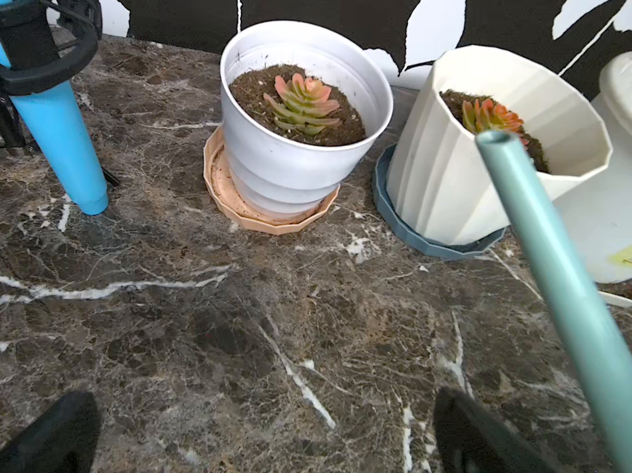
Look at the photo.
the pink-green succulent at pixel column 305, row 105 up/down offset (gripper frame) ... Up by 3.3 cm.
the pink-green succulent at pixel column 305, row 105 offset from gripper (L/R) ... Right by 3.3 cm.
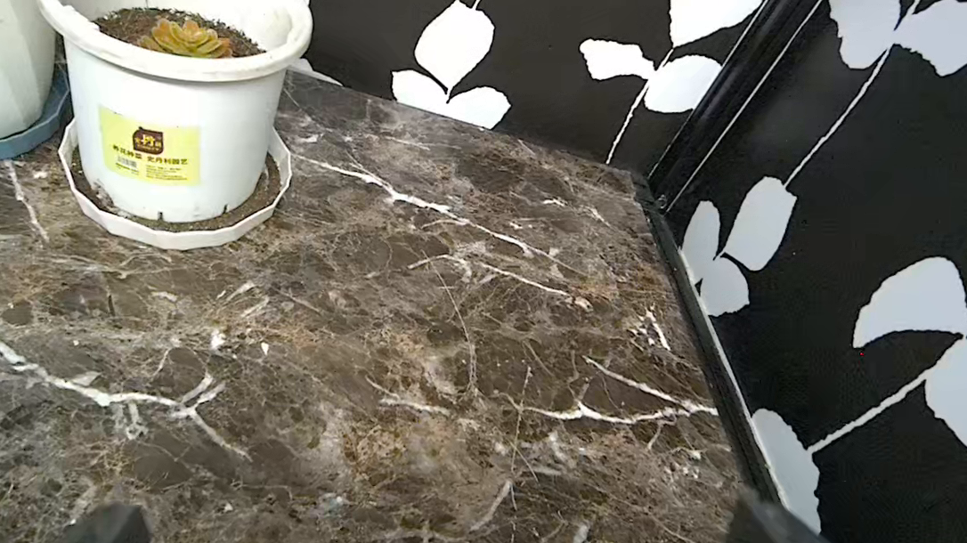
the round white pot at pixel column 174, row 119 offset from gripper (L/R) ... Left by 16.4 cm.
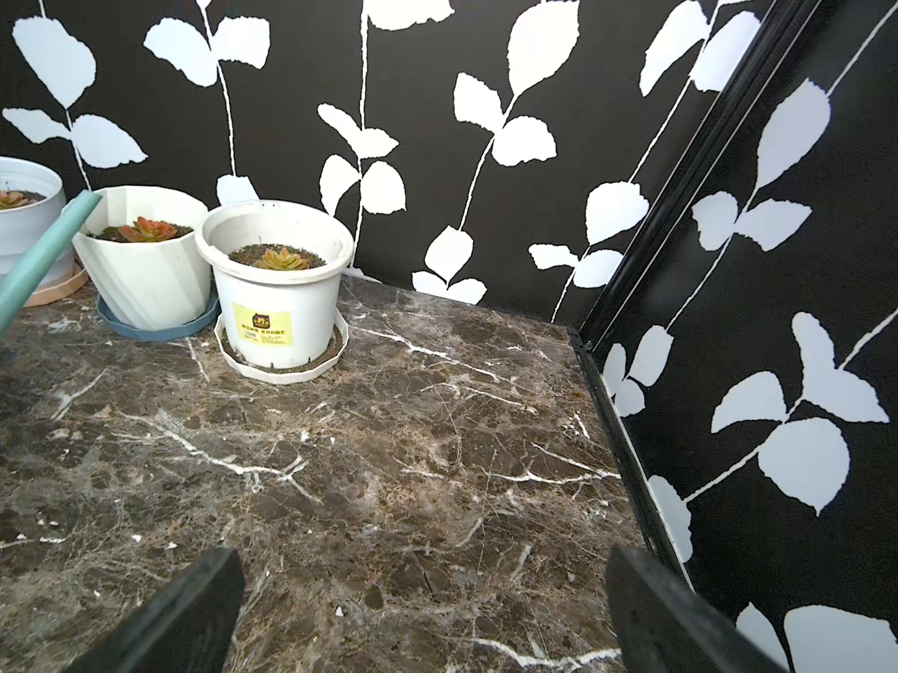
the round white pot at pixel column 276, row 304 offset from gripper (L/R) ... Left by 15.6 cm.
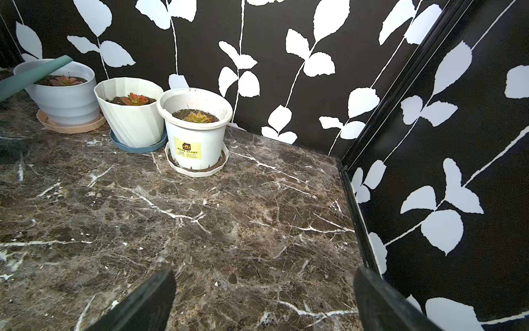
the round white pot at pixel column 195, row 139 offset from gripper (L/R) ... Left by 15.3 cm.
